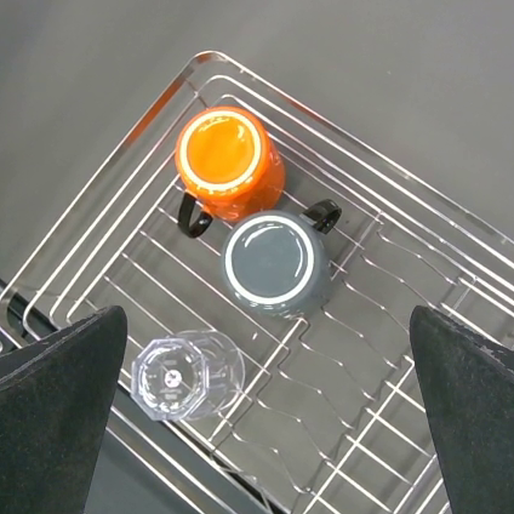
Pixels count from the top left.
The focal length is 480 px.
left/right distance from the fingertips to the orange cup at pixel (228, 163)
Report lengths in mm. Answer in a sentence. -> For the fingers to line up with the orange cup at pixel (228, 163), the hand should shift 38 mm to the left.
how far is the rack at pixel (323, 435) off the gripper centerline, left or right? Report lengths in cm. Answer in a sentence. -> Taken left-right from the claw, the rack at pixel (323, 435) is located 4.7 cm to the right.
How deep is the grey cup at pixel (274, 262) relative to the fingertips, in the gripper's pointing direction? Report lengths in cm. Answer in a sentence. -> Depth-wise, along the approach, the grey cup at pixel (274, 262) lies in front of the fingers by 15.6 cm.
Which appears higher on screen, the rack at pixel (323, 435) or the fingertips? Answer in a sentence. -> In the frame, the fingertips appear higher than the rack at pixel (323, 435).
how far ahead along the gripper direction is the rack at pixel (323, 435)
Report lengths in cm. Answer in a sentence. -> Along the tool axis, the rack at pixel (323, 435) sits beyond the tool tip by 7.7 cm.
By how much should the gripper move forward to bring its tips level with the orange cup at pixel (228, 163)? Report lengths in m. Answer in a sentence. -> Moving straight along its axis, the tool tip reaches the level of the orange cup at pixel (228, 163) after 0.234 m.
